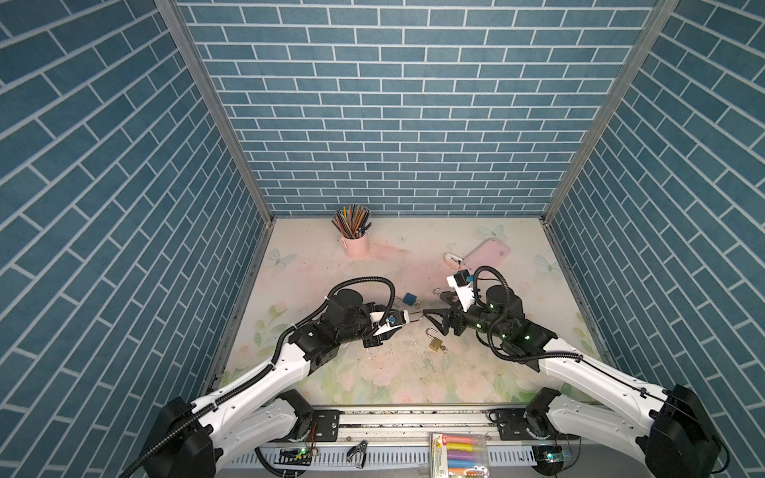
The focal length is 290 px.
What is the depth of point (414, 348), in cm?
88.8
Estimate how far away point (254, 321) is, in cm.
93.9
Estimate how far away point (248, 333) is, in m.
0.918
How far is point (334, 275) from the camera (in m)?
1.060
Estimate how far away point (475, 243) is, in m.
1.153
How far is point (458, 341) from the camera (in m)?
0.898
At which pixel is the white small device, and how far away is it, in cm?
(448, 255), 107.8 cm
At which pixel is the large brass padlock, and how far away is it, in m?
(435, 343), 0.886 m
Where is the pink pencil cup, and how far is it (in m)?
(357, 249), 1.056 m
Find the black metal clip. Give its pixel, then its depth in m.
(363, 444), 0.717 m
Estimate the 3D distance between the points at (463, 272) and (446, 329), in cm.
13.8
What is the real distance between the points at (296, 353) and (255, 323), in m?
0.480
